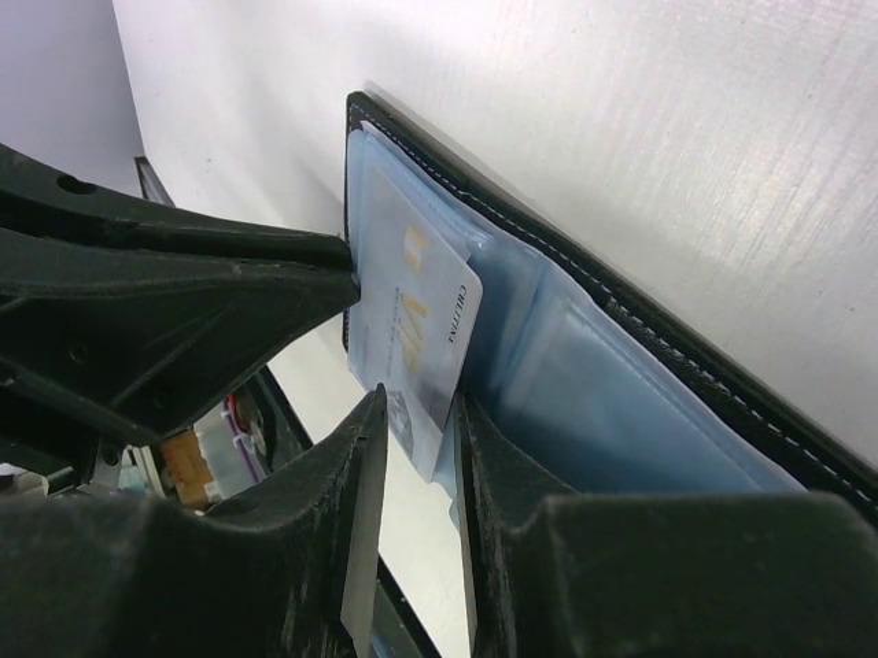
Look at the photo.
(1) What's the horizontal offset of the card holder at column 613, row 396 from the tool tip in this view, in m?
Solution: Estimate: 0.039 metres to the right.
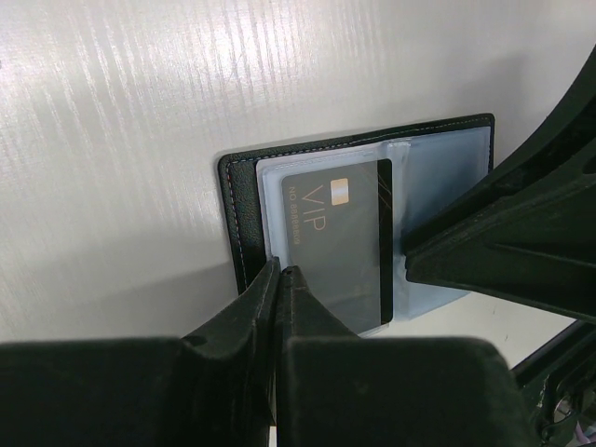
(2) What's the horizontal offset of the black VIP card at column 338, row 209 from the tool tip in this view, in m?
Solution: Estimate: 0.023 metres to the right.
